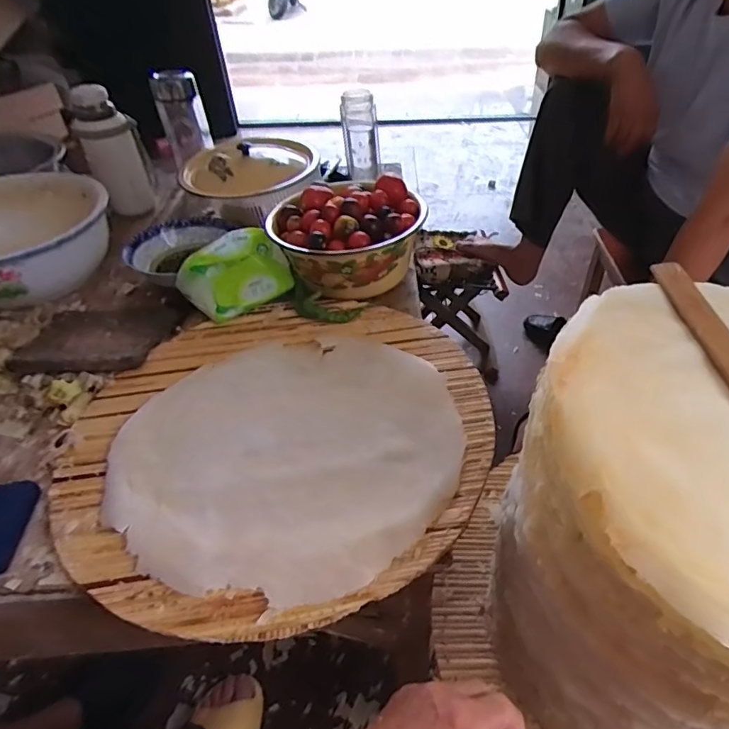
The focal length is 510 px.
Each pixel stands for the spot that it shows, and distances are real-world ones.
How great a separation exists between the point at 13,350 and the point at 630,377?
76.5cm

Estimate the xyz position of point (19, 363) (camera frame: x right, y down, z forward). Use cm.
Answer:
(-42.8, 0.0, 69.1)

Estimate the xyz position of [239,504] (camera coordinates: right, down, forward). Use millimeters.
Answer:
(-119, 137, 507)

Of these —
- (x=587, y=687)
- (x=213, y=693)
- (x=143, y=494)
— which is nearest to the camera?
(x=587, y=687)

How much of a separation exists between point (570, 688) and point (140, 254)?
2.854 feet

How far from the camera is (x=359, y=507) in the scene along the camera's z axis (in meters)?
0.479

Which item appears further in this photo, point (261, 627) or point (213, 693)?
point (213, 693)

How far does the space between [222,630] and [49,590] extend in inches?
6.81

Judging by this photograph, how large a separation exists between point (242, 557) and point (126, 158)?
935 millimetres

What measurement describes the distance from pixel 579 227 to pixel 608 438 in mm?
1799

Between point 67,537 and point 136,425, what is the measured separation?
5.17 inches

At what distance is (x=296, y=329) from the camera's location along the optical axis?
728 mm

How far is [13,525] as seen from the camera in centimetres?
53.0

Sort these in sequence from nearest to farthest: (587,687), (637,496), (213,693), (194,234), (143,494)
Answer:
1. (637,496)
2. (587,687)
3. (143,494)
4. (213,693)
5. (194,234)

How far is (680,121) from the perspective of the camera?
872 millimetres

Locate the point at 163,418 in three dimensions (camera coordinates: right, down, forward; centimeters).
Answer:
(-22.0, 6.1, 59.2)

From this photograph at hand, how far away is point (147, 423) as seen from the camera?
1.941ft

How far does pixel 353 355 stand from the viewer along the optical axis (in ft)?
2.113

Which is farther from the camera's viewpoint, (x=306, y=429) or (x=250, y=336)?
(x=250, y=336)

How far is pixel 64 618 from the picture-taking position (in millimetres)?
546

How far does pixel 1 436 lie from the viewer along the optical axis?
2.104ft

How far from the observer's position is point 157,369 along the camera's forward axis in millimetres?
687

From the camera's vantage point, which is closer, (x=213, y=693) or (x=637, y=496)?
(x=637, y=496)
